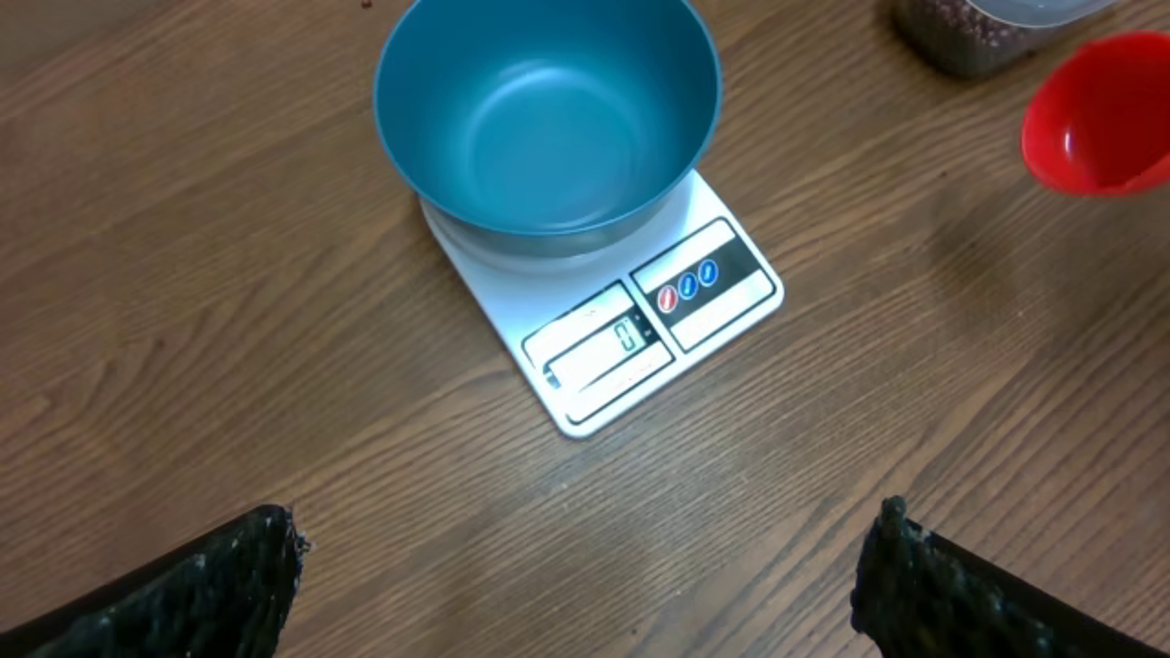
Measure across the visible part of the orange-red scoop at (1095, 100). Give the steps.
Actual span ≈ 6.4 cm
Edges: (1095, 41), (1095, 194)
Span in pixels = 194 − 41 = 153 px
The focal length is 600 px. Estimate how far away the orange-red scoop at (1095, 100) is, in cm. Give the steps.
Depth = focal length × actual span / span in pixels = 600 × 6.4 / 153 = 25.1 cm
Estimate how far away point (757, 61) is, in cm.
41.0
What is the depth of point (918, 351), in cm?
34.3
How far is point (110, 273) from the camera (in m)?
0.367
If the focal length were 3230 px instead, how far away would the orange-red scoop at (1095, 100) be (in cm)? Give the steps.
Depth = focal length × actual span / span in pixels = 3230 × 6.4 / 153 = 135.1 cm
